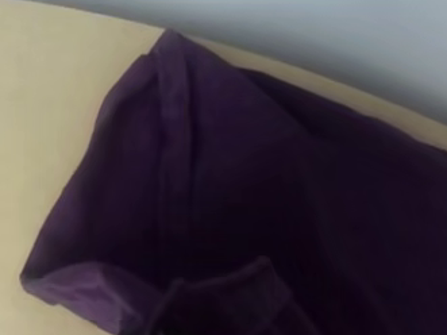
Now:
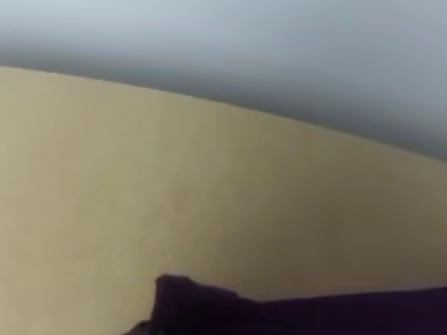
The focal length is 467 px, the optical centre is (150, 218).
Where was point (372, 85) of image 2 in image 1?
[362, 42]
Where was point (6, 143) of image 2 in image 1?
[69, 63]
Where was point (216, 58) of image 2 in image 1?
[231, 8]
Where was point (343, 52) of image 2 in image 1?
[338, 12]
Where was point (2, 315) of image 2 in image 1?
[62, 173]
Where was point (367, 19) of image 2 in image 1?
out of view
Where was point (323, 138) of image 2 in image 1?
[302, 79]
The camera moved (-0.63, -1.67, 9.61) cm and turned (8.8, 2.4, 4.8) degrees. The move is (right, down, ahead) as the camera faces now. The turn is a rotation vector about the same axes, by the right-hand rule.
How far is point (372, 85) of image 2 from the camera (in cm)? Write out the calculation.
Match in image 1: (362, 42)
Lens distortion: too large to triangulate
Estimated depth ~ 38.1 cm
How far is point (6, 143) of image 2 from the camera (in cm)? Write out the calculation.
Match in image 1: (69, 63)
Lens distortion: too large to triangulate
Estimated depth ~ 20.5 cm
